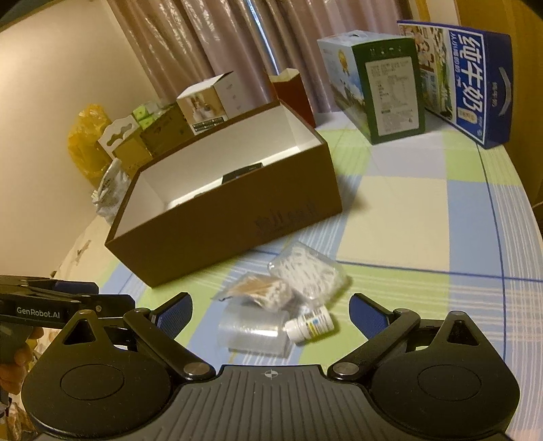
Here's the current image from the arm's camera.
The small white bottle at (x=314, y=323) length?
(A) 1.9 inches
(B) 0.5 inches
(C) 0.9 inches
(A)
